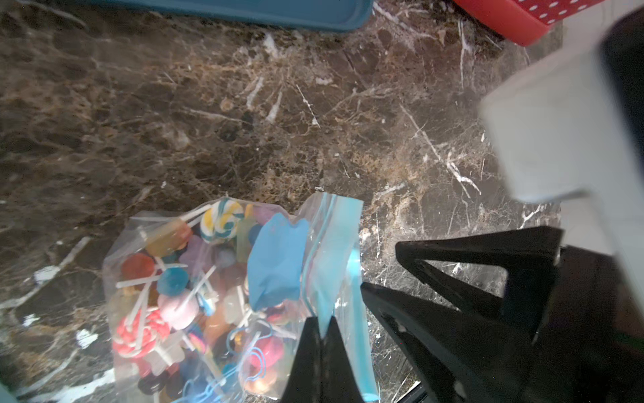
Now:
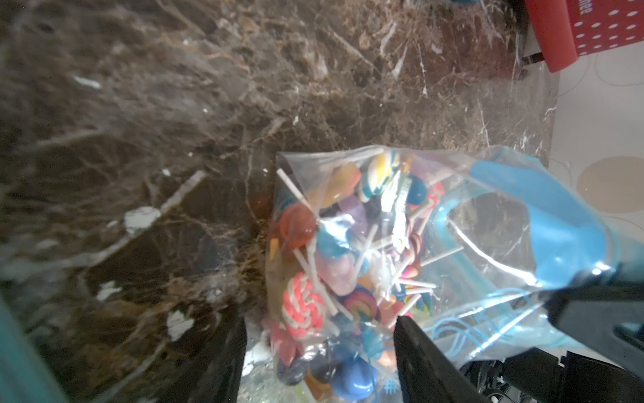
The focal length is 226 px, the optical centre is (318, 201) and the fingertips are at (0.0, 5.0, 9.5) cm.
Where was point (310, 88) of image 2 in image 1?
[173, 157]
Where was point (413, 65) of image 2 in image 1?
[293, 105]
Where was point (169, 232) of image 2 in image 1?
[68, 279]
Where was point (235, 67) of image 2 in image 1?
[102, 162]
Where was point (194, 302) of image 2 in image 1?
[96, 323]
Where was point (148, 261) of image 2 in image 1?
[55, 299]
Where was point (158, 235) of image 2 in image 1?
[60, 282]
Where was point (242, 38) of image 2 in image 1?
[103, 142]
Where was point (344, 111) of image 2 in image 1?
[215, 165]
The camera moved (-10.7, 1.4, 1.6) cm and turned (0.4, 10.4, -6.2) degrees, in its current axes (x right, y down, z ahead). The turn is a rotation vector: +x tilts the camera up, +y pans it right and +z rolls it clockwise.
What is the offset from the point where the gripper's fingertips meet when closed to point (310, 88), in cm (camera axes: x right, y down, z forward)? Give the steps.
Match in image 1: (173, 157)
Lens distortion: small
With the camera's turn undone = (173, 157) rotated by (-0.4, -10.4, 6.2) degrees = (114, 132)
Parallax in x = 114 − 310 = -196 px
Pixels from centre = 114 − 318 = -204 px
Depth = (focal length × move right − pixels from centre × move ahead) ÷ parallax = (226 × (-10.7) − (-204) × 1.6) ÷ (-196) = (-2418.2 − (-326.4)) ÷ (-196) = -2091.8 ÷ (-196) = 10.7 cm
Right of the camera ≈ -0.4 cm
Down from the camera ≈ -5.0 cm
Offset = (right, down, depth) − fingertips = (-0.4, -5.0, 10.7) − (0.0, 5.0, 9.5) = (-0.4, -10.0, 1.2) cm
Between the fingers? no
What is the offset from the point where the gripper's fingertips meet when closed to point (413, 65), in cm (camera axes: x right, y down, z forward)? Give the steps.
Match in image 1: (293, 105)
Lens distortion: small
With the camera's turn undone = (293, 105) rotated by (-0.4, -10.4, 6.2) degrees = (261, 99)
Parallax in x = 261 − 413 = -152 px
Pixels from centre = 261 − 318 = -57 px
Depth = (focal length × move right − pixels from centre × move ahead) ÷ parallax = (226 × (-10.7) − (-57) × 1.6) ÷ (-152) = (-2418.2 − (-91.2)) ÷ (-152) = -2327 ÷ (-152) = 15.3 cm
Right of the camera ≈ 6.4 cm
Down from the camera ≈ -8.6 cm
Offset = (right, down, depth) − fingertips = (6.4, -8.6, 15.3) − (0.0, 5.0, 9.5) = (6.4, -13.6, 5.8) cm
Between the fingers? no
